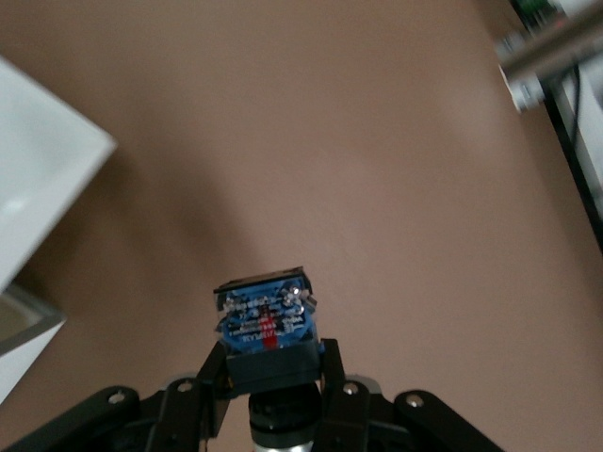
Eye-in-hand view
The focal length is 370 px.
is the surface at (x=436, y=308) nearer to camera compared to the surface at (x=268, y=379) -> nope
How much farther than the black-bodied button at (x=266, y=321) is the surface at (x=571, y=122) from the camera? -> 29.0 cm
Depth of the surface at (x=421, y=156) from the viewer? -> 42.2 cm
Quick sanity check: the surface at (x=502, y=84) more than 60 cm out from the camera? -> nope
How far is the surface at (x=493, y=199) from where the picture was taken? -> 43.4 cm
